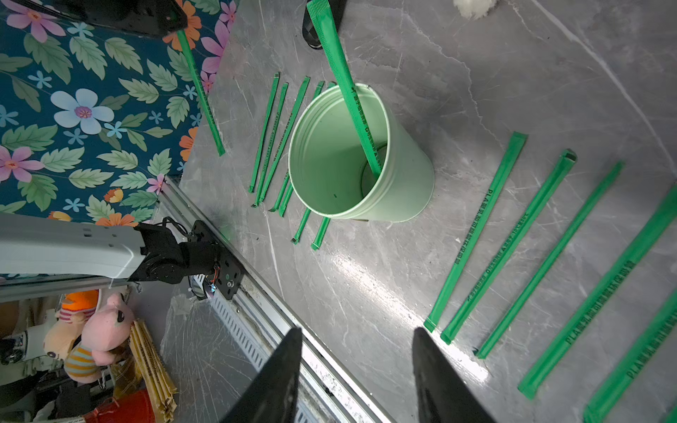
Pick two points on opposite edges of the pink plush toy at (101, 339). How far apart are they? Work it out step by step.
True size ≈ 8.8 cm
Edges: (83, 329), (114, 347)
Size in the image = √((114 - 83)² + (347 - 329)²) = 36 px
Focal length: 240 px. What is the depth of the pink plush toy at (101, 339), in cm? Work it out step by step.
Depth = focal length · true size / size in the image = 240 · 8.8 / 36 = 58.7 cm
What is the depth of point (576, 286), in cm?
23.0
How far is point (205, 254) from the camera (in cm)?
48.4
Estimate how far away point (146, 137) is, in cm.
60.8
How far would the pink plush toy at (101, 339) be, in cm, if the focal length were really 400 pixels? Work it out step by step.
Depth = focal length · true size / size in the image = 400 · 8.8 / 36 = 97.8 cm
